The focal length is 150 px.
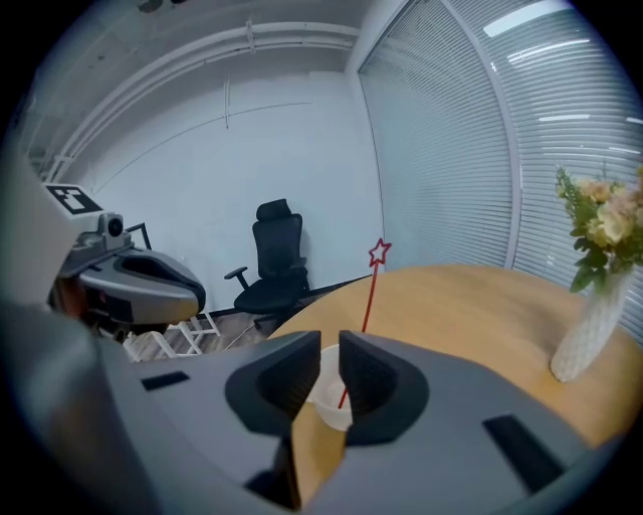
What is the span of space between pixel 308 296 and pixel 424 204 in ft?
4.878

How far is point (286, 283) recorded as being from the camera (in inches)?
49.95

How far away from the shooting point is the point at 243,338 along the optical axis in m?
1.275

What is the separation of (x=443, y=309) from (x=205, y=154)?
206.7 centimetres

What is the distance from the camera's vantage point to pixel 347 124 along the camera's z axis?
4.254 feet

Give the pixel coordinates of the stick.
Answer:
(371, 294)

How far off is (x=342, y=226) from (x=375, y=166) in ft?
2.279

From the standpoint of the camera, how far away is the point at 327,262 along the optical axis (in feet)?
5.522

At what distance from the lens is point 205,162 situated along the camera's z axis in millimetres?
1159

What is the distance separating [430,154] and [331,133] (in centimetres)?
103.8

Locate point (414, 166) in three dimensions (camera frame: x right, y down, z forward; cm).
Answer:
(62.7, -62.2, 87.7)

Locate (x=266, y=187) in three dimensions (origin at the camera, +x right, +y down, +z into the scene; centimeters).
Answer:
(-56.1, -66.8, 136.2)

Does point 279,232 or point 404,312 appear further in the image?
point 279,232

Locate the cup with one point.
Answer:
(325,391)

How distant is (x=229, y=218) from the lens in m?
1.373

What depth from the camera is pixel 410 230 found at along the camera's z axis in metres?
1.111

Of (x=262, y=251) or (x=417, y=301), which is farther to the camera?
(x=262, y=251)

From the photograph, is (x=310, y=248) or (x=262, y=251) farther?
(x=310, y=248)

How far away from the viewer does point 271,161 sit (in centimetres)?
129.8
